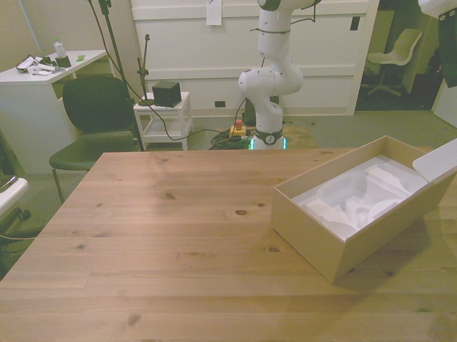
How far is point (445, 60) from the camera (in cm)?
40.5
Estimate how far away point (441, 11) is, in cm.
39.3
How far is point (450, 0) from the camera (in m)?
0.370
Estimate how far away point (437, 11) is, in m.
0.394
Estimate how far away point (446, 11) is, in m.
0.391
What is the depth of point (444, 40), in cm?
40.3
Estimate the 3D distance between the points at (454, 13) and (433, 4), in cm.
3.4
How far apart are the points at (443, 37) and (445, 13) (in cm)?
3.2
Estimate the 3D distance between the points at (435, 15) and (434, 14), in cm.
0.3
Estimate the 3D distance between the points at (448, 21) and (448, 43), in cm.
3.0
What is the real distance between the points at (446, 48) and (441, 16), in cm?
4.6
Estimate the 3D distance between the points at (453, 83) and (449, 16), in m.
0.091
